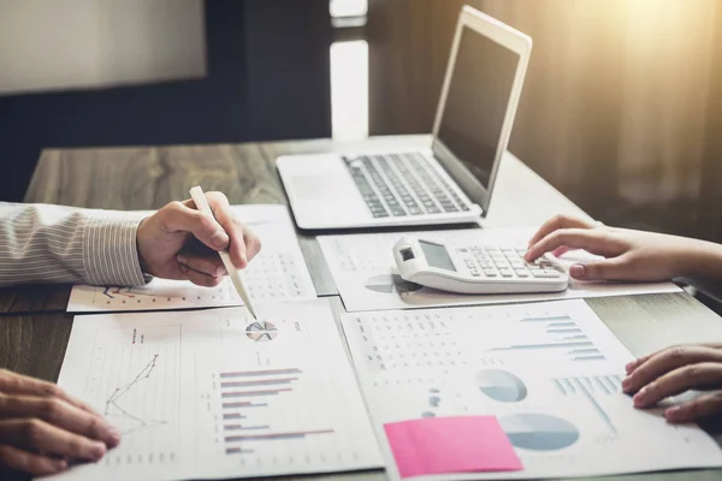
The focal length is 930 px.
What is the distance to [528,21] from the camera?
7.30ft

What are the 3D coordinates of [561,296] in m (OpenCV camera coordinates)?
(0.24, 0.07, 1.13)

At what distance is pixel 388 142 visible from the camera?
1.81 metres

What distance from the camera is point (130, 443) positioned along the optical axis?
2.67 ft

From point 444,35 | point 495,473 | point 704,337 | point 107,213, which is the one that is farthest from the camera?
point 444,35

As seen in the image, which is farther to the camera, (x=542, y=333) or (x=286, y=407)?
(x=542, y=333)

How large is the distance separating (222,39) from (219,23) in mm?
43

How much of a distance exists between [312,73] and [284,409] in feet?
5.95

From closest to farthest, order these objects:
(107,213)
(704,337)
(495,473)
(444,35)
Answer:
(495,473) < (704,337) < (107,213) < (444,35)

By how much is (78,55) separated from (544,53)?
4.11ft

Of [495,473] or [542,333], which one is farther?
[542,333]

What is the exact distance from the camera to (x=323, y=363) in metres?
0.96

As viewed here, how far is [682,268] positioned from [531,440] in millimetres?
460

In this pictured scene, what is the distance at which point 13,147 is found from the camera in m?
2.53

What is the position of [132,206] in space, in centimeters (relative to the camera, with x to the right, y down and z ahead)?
(-35, -5, 145)

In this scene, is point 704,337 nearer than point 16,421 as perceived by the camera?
No

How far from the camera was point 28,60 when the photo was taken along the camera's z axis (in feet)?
8.21

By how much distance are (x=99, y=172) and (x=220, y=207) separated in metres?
0.53

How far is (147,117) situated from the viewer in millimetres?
2607

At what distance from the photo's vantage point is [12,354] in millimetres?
978

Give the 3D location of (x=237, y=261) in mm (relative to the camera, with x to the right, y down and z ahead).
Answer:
(-149, 25, 1126)

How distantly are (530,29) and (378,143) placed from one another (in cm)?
65

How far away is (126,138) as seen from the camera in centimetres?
261
